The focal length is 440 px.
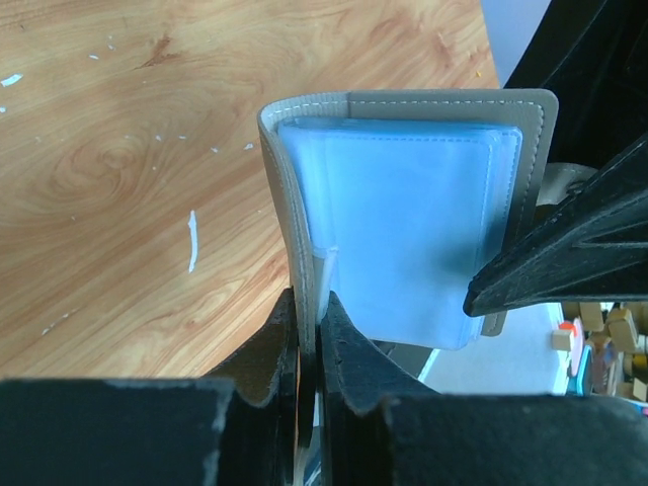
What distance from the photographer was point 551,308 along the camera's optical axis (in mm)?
810

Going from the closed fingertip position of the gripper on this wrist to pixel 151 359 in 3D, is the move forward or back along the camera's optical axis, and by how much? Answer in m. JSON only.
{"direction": "forward", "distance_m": 0.068}

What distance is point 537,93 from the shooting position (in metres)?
0.118

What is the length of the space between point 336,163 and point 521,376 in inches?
26.13

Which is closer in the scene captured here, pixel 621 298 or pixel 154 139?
pixel 621 298

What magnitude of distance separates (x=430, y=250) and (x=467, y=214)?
0.017 meters

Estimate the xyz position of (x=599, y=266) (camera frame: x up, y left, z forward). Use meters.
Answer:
(-0.008, -0.091, 0.145)

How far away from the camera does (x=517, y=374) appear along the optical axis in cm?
65.5

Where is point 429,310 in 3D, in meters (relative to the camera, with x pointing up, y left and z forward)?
(-0.023, -0.037, 0.153)

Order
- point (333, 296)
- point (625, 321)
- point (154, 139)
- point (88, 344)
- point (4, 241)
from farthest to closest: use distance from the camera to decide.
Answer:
point (625, 321) > point (154, 139) > point (88, 344) > point (4, 241) > point (333, 296)

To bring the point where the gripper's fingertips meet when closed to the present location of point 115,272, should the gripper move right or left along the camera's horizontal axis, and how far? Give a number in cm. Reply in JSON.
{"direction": "left", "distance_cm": 9.4}

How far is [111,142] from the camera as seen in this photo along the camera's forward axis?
0.205m

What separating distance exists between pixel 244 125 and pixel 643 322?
538.9 centimetres

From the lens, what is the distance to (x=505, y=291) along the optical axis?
0.132 m

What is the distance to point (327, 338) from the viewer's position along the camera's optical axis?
0.325 feet

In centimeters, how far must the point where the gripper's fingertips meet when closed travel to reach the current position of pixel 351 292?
1.5

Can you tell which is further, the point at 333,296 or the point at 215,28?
the point at 215,28

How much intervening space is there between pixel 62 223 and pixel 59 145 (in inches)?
1.34

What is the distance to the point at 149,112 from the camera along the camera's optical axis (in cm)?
22.0

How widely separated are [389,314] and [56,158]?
0.510ft

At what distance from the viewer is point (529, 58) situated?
0.152m

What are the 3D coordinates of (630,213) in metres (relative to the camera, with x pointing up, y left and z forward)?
(0.009, -0.090, 0.130)

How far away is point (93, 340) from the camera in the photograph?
196 mm

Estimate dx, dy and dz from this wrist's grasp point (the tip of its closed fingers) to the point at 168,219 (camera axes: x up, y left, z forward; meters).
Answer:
(0.031, 0.077, 0.078)

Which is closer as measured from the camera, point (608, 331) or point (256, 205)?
point (256, 205)

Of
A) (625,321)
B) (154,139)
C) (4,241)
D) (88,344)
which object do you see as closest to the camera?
(4,241)

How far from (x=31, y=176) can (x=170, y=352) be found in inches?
4.15
